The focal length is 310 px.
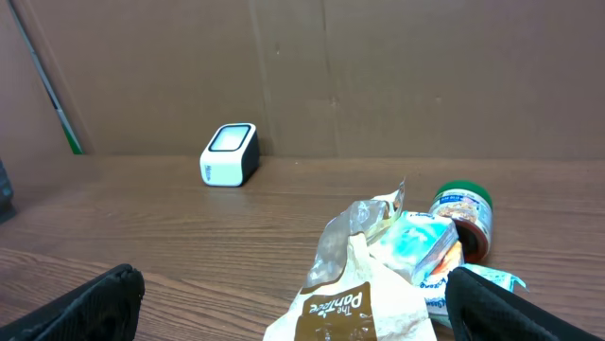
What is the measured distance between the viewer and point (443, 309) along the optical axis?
247 mm

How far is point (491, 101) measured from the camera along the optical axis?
0.51 metres

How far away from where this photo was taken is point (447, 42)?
19.59 inches

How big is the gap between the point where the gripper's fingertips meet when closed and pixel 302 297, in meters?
0.21

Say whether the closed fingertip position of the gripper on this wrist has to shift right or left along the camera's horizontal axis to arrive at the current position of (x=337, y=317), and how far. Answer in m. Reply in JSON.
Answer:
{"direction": "right", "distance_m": 0.030}

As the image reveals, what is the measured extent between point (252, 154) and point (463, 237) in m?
0.41

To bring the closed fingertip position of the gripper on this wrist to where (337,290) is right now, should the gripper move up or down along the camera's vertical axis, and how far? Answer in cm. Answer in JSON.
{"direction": "down", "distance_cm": 7.1}

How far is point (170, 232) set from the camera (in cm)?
47.1

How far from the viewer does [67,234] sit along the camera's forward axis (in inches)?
19.85

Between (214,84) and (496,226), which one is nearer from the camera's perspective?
(496,226)

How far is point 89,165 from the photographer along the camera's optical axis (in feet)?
2.71

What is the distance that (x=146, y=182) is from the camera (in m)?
0.66

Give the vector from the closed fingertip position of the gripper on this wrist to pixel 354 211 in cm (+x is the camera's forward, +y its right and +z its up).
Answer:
(23.0, 5.8, -1.0)

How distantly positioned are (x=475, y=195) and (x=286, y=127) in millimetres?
412

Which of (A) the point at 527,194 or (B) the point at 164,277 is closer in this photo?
(B) the point at 164,277

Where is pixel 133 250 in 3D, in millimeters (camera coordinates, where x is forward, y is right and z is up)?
(440, -240, -117)

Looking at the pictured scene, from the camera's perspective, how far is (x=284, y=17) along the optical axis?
1.863ft

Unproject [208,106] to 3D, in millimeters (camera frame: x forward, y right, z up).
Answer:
(715, -213, 145)

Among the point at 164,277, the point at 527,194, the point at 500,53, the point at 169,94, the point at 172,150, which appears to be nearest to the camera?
the point at 164,277

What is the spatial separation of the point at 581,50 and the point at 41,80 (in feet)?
4.26

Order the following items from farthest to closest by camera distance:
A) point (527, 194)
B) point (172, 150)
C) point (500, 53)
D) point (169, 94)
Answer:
point (172, 150)
point (169, 94)
point (500, 53)
point (527, 194)

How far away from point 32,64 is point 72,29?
0.27m

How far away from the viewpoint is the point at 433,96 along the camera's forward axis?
1.769 feet

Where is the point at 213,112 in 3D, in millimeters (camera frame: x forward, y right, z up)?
(717, -203, 132)

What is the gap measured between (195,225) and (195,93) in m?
0.36

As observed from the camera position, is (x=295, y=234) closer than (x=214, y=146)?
Yes

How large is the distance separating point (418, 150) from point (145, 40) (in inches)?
25.52
